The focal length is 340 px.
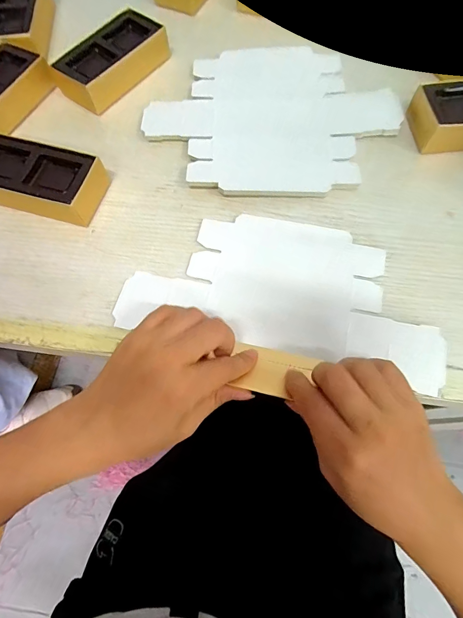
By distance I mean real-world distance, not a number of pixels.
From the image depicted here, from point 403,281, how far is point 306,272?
0.08m

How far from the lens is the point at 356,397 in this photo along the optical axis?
19.3 cm

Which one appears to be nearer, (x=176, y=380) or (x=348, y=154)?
(x=176, y=380)

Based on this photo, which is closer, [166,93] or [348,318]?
[348,318]

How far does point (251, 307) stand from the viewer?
27.4cm

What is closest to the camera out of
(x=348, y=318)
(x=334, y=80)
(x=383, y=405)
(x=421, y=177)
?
(x=383, y=405)

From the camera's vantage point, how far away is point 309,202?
309mm

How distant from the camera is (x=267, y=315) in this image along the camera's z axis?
0.892 feet

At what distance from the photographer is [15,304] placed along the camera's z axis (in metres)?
0.28

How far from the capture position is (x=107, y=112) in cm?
35.5

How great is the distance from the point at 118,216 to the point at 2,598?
40.22 inches

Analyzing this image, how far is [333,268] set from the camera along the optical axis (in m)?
0.28

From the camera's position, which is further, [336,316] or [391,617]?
[391,617]

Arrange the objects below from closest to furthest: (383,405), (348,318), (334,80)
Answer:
(383,405)
(348,318)
(334,80)

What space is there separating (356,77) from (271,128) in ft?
0.37

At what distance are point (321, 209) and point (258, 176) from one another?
0.07m

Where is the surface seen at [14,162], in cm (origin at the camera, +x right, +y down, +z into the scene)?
(-18.8, -12.6, 29.5)

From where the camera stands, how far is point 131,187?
0.32 meters

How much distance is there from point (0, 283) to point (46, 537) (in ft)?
2.82

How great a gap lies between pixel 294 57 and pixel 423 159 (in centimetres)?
17.8

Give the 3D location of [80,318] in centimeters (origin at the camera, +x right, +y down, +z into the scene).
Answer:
(-12.0, 0.8, 27.3)

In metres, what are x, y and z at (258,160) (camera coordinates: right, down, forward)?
(0.026, -0.139, 0.321)

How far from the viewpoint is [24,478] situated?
20.9cm
